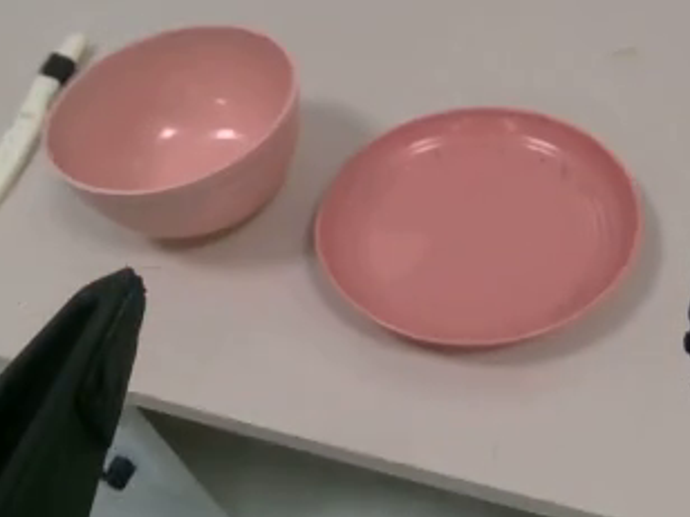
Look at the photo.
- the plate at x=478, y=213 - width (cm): 16.9
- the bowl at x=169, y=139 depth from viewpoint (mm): 468
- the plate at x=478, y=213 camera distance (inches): 16.1
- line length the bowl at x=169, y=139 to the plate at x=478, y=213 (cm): 20.6
